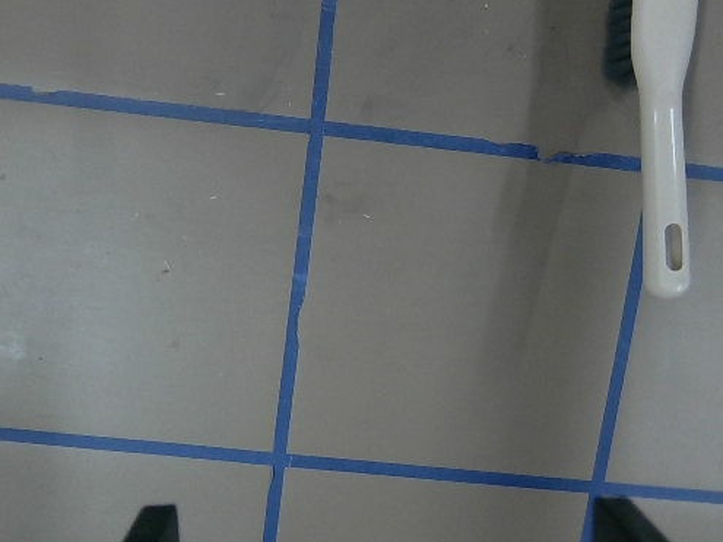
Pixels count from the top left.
- pixel (149, 285) depth from viewpoint: 46.4cm
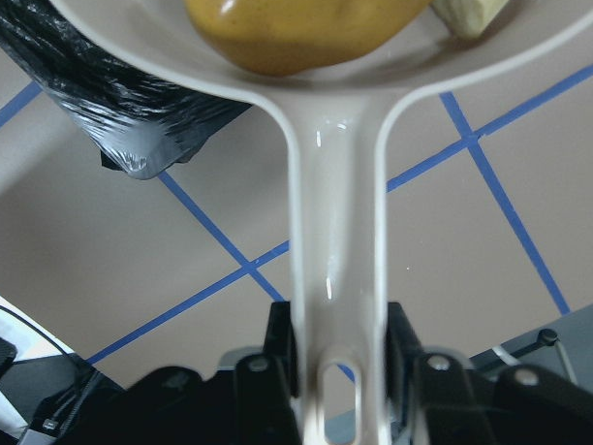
- pixel (18, 428) depth from viewpoint: 69.9cm
